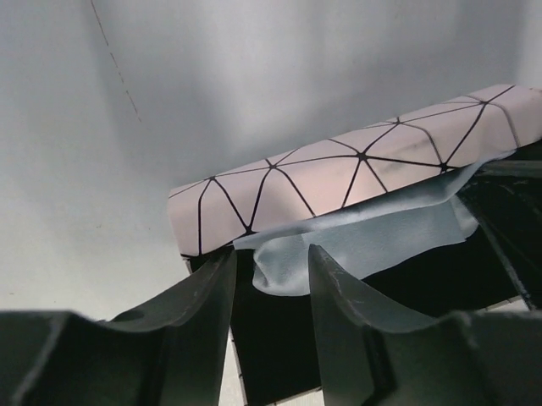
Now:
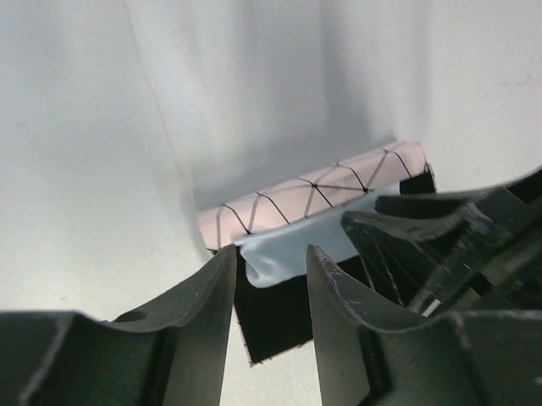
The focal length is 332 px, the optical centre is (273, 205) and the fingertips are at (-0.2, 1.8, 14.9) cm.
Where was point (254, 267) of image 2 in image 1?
[263, 272]
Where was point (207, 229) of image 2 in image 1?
[181, 222]
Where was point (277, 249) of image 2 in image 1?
[296, 253]
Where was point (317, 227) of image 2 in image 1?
[363, 223]
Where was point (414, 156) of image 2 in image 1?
[532, 111]
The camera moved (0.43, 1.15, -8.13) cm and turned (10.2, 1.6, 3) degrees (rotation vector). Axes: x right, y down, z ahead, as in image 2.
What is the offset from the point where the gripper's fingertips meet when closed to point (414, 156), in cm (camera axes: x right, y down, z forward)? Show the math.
In image 1: (532, 111)
Lens distortion: small
Without the rotation = (532, 111) rotated by (-10.2, -1.6, -3) degrees = (505, 161)
Parallax in x = 505 − 414 = 91 px
Pixels from centre = 505 − 273 = 232 px
Depth = (focal length × move right − pixels from centre × move ahead) ÷ parallax = (332 × 0.43 − 232 × (-8.13)) ÷ 91 = (142.76 − (-1886.16)) ÷ 91 = 2028.92 ÷ 91 = 22.3 cm
Right of the camera = (x − centre x) × depth ÷ focal length = (414 − 273) × 22.3 ÷ 332 = 9.5 cm
Down from the camera = (y − centre y) × depth ÷ focal length = (156 − 205) × 22.3 ÷ 332 = -3.3 cm
Offset = (right, down, depth) − fingertips = (9.5, -3.3, 22.3) − (-0.2, 1.8, 14.9) = (9.7, -5.1, 7.4) cm
If I closed now, would that point be between the fingertips? no
